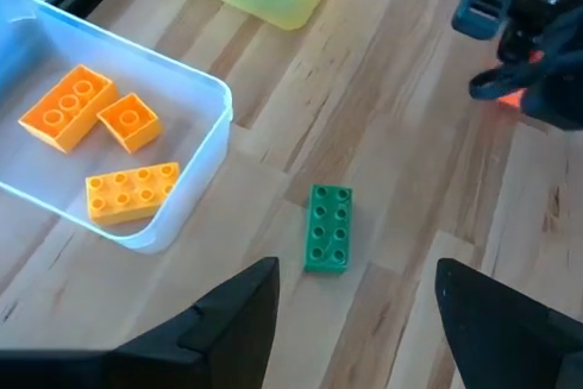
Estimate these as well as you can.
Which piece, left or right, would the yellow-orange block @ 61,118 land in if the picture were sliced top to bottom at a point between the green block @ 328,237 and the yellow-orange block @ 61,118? Left
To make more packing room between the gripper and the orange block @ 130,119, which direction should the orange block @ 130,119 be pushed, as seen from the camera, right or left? Left
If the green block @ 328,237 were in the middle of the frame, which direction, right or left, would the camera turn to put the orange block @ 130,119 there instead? Left
